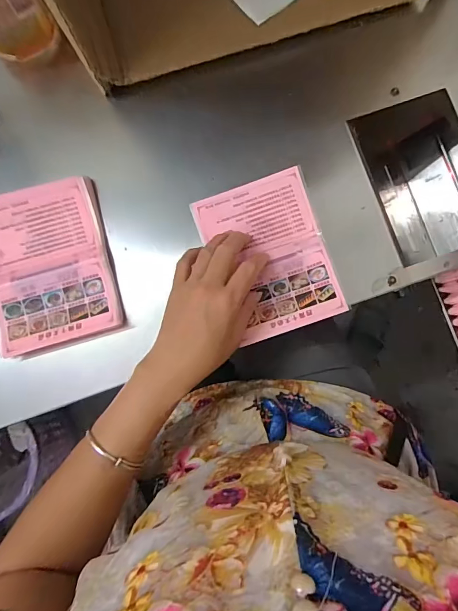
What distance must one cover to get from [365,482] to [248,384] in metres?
0.21

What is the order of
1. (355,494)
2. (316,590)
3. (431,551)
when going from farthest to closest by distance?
(355,494)
(431,551)
(316,590)

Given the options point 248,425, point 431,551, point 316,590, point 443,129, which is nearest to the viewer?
point 316,590

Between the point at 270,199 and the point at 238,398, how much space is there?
0.731ft

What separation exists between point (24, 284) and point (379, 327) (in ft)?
2.86

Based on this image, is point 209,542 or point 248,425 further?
point 248,425

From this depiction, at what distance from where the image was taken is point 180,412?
1.533 feet

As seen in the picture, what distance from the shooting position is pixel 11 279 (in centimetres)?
40.0

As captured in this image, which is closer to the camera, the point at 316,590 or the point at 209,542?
the point at 316,590

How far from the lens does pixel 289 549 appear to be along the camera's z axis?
0.669 ft

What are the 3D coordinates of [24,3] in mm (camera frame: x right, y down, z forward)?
(-198, -295, 386)

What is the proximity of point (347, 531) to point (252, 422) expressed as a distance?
17.2 cm

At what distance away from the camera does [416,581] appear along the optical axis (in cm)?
18.8

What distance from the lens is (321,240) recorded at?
0.39 m

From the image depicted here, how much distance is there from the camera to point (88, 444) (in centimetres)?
34.4

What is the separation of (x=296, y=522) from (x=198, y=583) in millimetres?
62

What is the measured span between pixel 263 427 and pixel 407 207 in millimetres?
410

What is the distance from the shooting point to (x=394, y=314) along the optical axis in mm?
1004

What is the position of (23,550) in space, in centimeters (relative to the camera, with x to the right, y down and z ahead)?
(-16.2, 19.5, 31.1)

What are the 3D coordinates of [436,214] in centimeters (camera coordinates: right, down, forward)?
(31.2, -13.6, 54.3)

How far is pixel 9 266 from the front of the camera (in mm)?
409

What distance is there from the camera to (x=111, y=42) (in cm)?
42.5

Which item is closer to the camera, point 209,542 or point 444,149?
point 209,542
